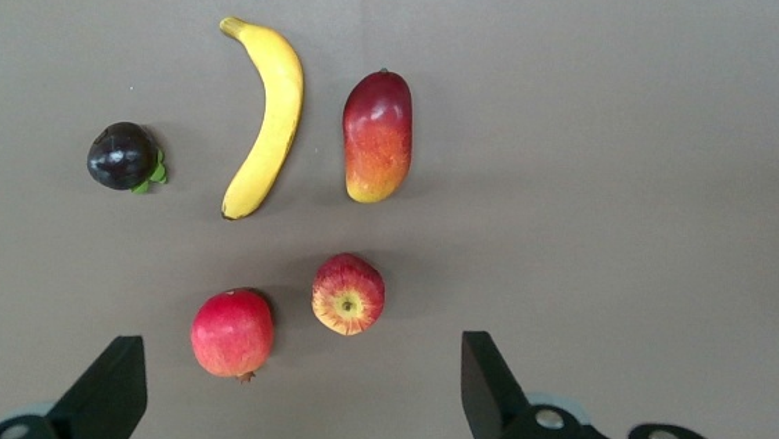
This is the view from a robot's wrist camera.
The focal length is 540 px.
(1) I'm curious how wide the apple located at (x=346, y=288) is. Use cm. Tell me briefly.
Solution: Side to side, the width of the apple located at (x=346, y=288) is about 6.7 centimeters.
